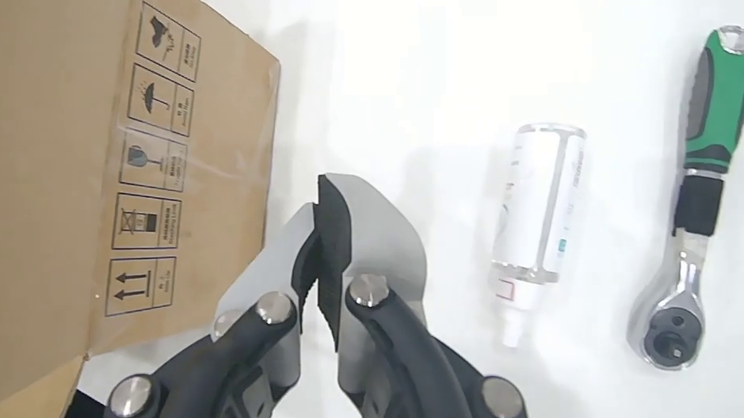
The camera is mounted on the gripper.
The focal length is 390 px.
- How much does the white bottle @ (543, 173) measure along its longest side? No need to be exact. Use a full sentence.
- From one end to the other, the white bottle @ (543, 173) is roughly 6 inches.
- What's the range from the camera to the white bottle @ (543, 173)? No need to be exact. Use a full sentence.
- From the lens, the white bottle @ (543, 173) is about 9 inches away.
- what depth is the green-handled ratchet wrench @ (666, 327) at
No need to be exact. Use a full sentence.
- The green-handled ratchet wrench @ (666, 327) lies at roughly 8 inches from the camera.
